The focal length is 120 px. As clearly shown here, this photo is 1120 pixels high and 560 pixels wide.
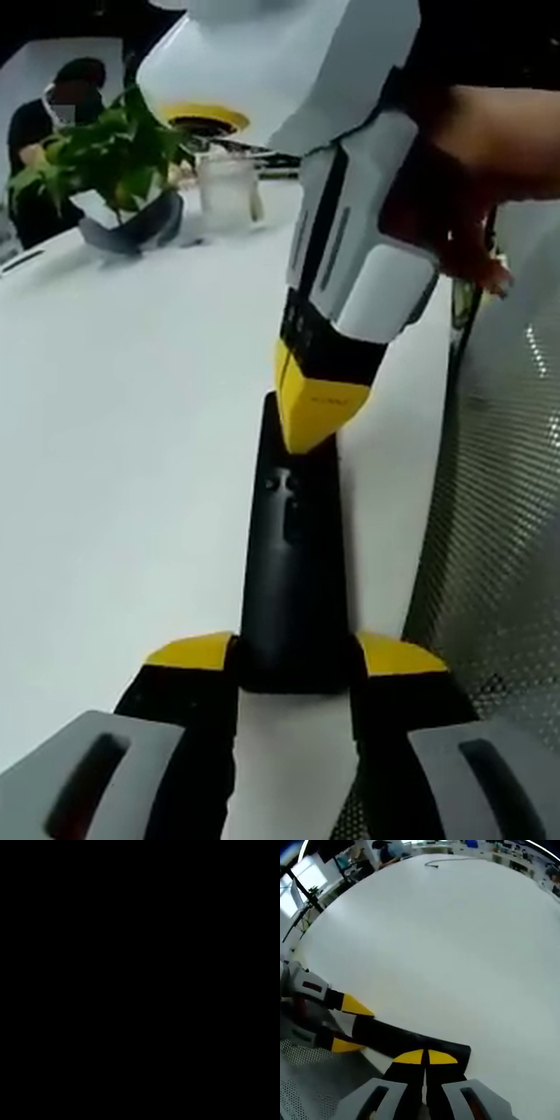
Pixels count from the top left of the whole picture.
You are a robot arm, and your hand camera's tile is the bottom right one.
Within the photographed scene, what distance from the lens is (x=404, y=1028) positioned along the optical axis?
0.486 feet

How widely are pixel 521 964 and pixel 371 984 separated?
0.795ft

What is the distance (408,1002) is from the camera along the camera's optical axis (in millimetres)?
161

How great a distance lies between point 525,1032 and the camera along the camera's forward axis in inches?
4.36

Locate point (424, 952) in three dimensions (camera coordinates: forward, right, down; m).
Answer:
(0.188, 0.007, -0.042)

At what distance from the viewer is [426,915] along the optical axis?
0.738 feet

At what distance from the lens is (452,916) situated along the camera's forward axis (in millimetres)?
213

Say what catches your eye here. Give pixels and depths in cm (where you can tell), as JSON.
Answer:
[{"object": "remote", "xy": [394, 1042], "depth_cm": 13.2}, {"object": "thin cable", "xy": [427, 864]}]

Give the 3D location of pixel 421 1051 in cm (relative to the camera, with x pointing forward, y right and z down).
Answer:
(9.1, 0.1, 5.9)

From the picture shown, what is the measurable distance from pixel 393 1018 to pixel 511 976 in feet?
0.591

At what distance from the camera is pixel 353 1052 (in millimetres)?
140

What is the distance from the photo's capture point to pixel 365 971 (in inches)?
7.76

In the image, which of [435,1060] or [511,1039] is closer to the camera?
[435,1060]

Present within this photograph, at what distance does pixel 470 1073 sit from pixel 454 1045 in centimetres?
5.2

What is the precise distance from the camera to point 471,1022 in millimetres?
135

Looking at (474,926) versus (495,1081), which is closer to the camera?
(495,1081)

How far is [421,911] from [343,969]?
7.77 inches

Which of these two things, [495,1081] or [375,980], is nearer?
[495,1081]
